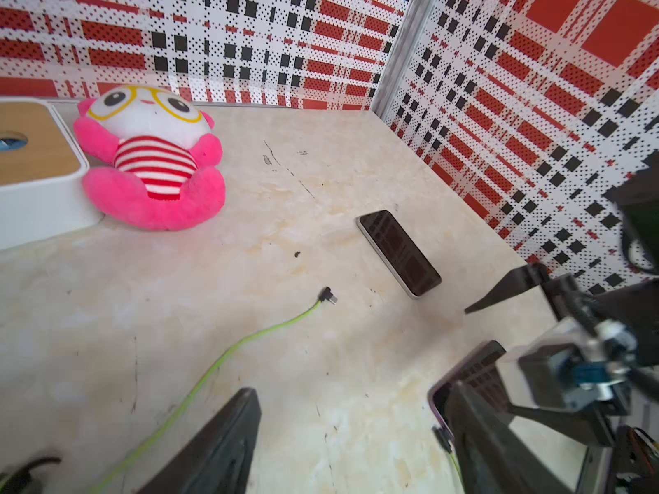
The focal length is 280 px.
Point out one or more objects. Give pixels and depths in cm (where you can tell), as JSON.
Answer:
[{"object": "white box", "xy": [4, 209]}, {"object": "wood-grained lid", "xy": [18, 163]}, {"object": "yellow-green earphone cable", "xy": [223, 359]}, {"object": "beige marbled table", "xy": [252, 193], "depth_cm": 40.8}, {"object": "pink plush toy", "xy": [150, 172], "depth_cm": 28.5}]

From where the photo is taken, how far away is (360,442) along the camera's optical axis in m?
0.251

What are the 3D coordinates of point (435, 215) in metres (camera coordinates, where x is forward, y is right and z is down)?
(0.524, 0.209, -0.057)

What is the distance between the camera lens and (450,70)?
0.610 metres

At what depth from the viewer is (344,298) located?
0.344 metres

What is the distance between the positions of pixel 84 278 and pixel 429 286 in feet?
1.270

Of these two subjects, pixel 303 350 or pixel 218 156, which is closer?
pixel 303 350

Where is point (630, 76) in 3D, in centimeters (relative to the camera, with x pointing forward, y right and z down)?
(39.2, 47.3, -25.1)

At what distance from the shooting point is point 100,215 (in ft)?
1.005

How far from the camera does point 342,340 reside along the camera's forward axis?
12.13 inches

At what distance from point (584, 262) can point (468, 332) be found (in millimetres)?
340

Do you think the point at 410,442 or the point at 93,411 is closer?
the point at 93,411

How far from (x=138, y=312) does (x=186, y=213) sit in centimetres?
9.8

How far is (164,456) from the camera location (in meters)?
0.214

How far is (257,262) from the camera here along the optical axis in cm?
34.0

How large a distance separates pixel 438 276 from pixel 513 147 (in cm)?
35.0

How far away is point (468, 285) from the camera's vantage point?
0.428 metres

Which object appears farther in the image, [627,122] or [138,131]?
[627,122]
